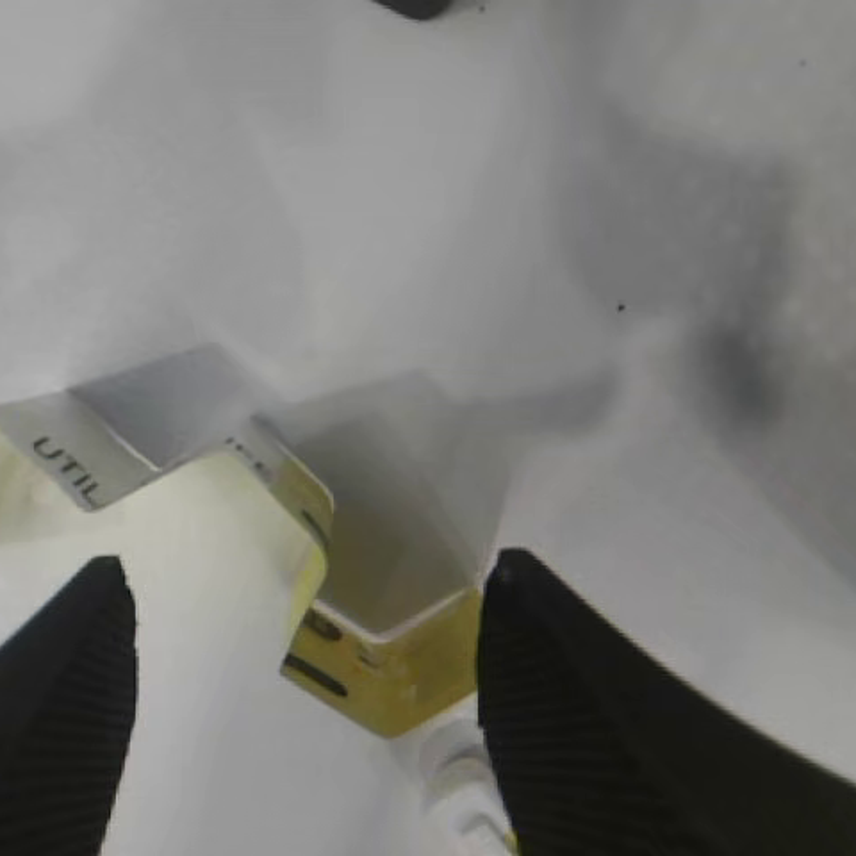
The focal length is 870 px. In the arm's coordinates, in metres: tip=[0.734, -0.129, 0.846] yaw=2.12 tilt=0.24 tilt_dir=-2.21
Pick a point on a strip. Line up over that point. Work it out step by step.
Strip: pixel (386, 660)
Going straight down, the gripper lands at: (314, 487)
Gap right in the picture ≈ 0.014 m
Gap up in the picture ≈ -0.032 m
Picture right, in the arm's axes = (cos(yaw), sin(yaw)) = (cos(2.12), sin(2.12)) = (-0.522, 0.853)
Picture up, in the arm's axes = (-sin(yaw), cos(yaw)) = (-0.853, -0.522)
Move = gap right × picture right + gap up × picture up = 0.014 × (-0.522, 0.853) + (-0.032) × (-0.853, -0.522) = (0.020, 0.029) m
Target = tip + move = (0.734, -0.129) + (0.020, 0.029) = (0.754, -0.100) m
Length of the move = √(0.020² + 0.029²) = 0.035 m
Already lined up (within 0.02 m)? 0.035 ≥ 0.02, so no
